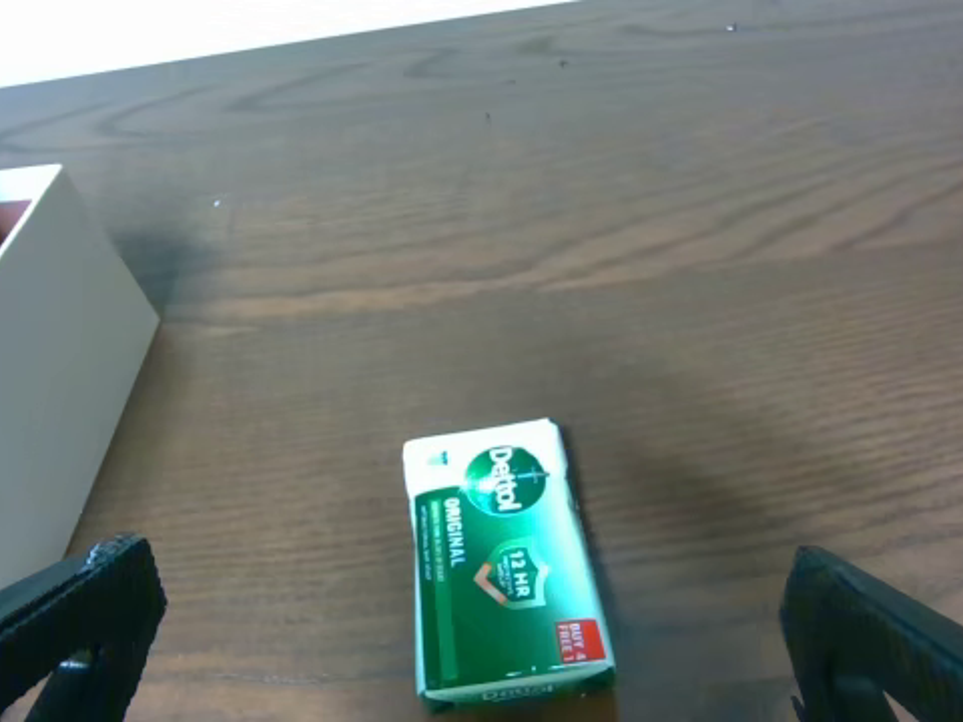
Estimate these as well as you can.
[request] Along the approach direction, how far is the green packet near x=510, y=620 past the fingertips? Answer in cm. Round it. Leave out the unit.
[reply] 7
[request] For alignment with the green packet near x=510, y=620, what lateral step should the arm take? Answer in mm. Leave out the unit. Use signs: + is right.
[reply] 14
